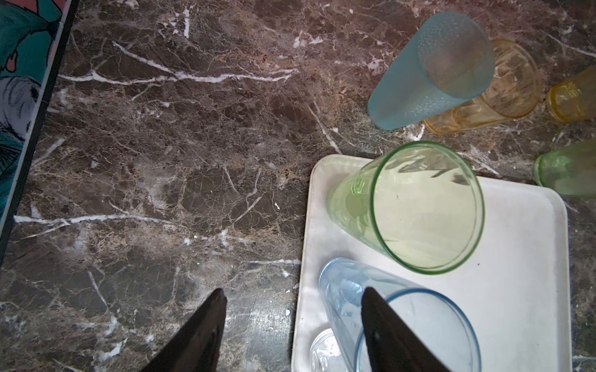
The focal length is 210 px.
Q1. In this wrist-cam shot, is the pale blue tumbler at [441, 71] on the left or the right side of the fingers?
A1. right

Q2. In this wrist-cam shot, is the tray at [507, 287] on the left or the right side of the fingers?
A2. right

Q3. How far does the camera sit from the tray?
A3. 0.294m

Q4. How should the TCP move vertically in its camera image, up or down, to point straight at the pale blue tumbler at [441, 71]?
A4. up

Q5. remaining TCP advance to the pale blue tumbler at [441, 71]?
A5. 0.143m

